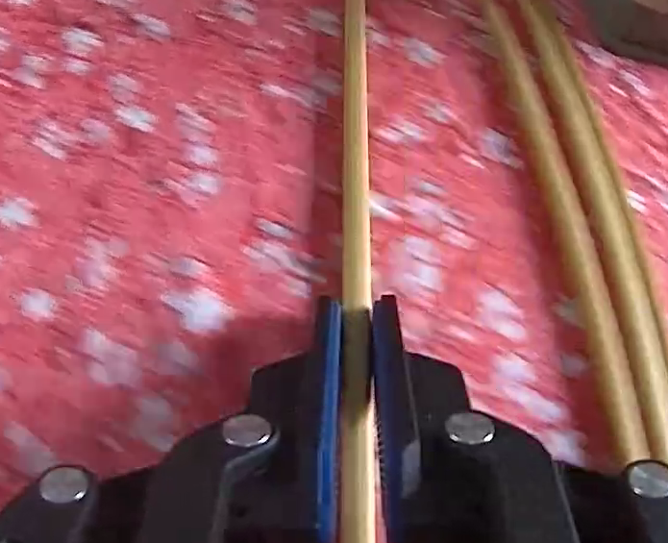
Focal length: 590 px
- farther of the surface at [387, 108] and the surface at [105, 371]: surface at [387, 108]
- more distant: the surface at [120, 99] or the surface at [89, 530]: surface at [120, 99]
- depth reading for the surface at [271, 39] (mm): 174
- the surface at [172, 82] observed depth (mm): 162
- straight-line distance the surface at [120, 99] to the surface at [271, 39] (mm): 51
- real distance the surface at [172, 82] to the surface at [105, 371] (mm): 87
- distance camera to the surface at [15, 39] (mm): 163
